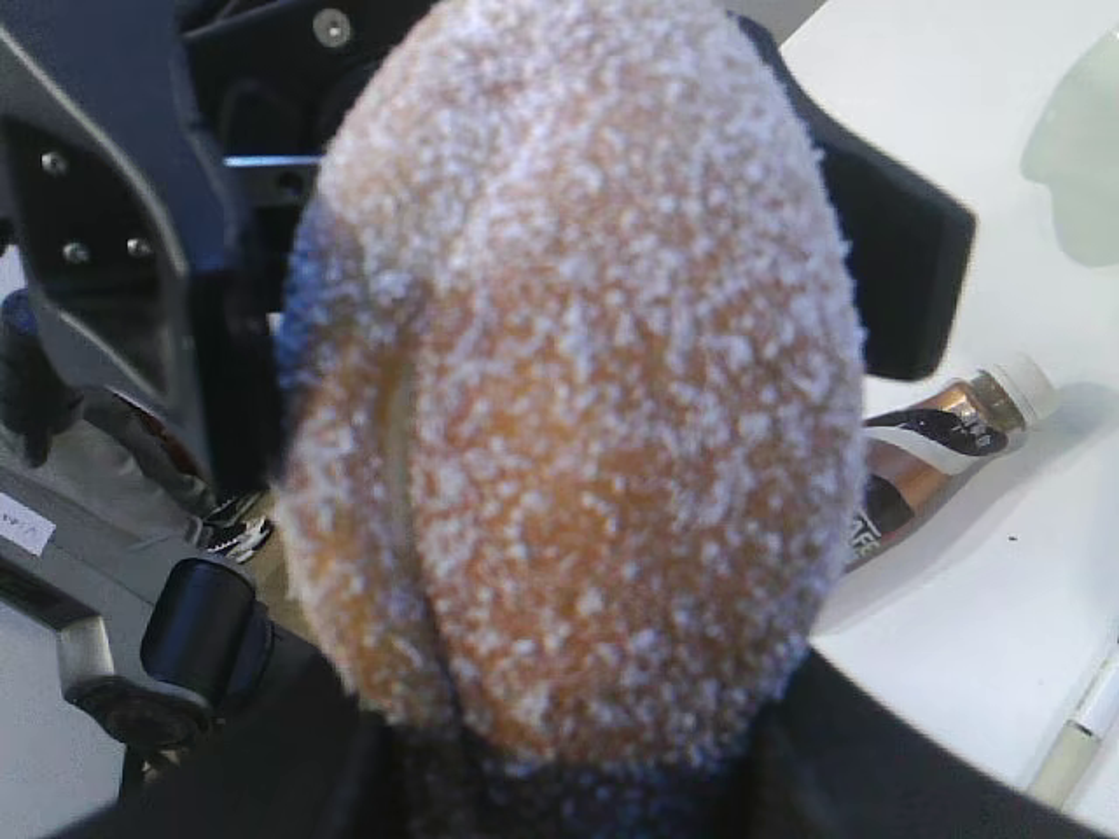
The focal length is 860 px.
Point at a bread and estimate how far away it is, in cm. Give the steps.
Pixel: (572, 367)
Edges: (285, 388), (859, 388)
Span in pixels = 859 − 285 = 574 px
True span ≈ 4.7 cm
Depth = focal length × true span / span in pixels = 860 × 4.7 / 574 = 7.0 cm
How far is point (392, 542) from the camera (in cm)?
6.9
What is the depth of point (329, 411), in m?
0.07
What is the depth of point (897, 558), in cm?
40.4
